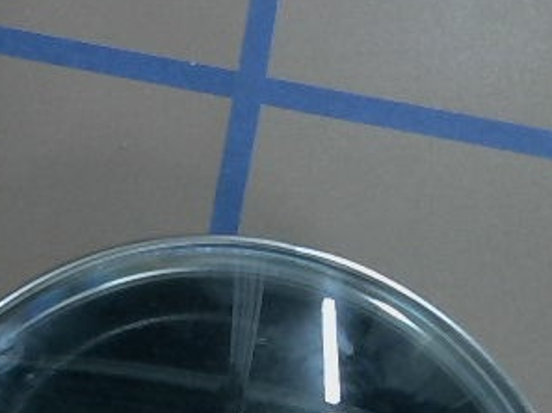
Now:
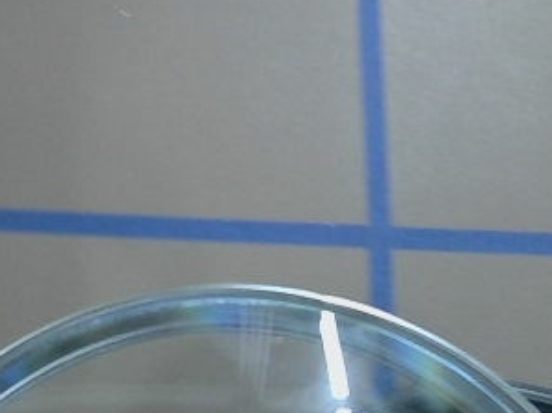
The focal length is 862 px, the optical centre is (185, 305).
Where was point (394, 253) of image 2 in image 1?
[258, 107]
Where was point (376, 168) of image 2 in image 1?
[260, 1]
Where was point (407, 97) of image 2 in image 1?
out of view
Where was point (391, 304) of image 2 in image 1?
[246, 168]
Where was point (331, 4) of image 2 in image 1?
out of view
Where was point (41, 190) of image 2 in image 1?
out of view
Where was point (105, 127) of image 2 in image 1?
out of view
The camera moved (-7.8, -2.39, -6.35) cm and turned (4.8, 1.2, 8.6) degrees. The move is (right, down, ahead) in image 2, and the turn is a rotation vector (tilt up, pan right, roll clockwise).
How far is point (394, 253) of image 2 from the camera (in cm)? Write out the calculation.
Match in image 1: (258, 107)
Lens distortion: small
Without the rotation = (258, 107) rotated by (-4.8, -1.2, -8.6) degrees = (214, 175)
Shift in x = 214 − 394 = -180 px
Pixels from centre = 214 − 185 = 29 px
Depth = (focal length × move right − pixels from centre × move ahead) ÷ shift = (862 × (-7.8) − 29 × (-6.35)) ÷ (-180) = (-6723.6 − (-184.15)) ÷ (-180) = -6539.45 ÷ (-180) = 36.3 cm
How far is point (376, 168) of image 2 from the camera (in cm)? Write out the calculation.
Match in image 1: (260, 1)
Lens distortion: small
Without the rotation = (260, 1) rotated by (-4.8, -1.2, -8.6) degrees = (200, 74)
Shift in x = 200 − 376 = -176 px
Pixels from centre = 200 − 185 = 15 px
Depth = (focal length × move right − pixels from centre × move ahead) ÷ shift = (862 × (-7.8) − 15 × (-6.35)) ÷ (-176) = (-6723.6 − (-95.25)) ÷ (-176) = -6628.35 ÷ (-176) = 37.7 cm
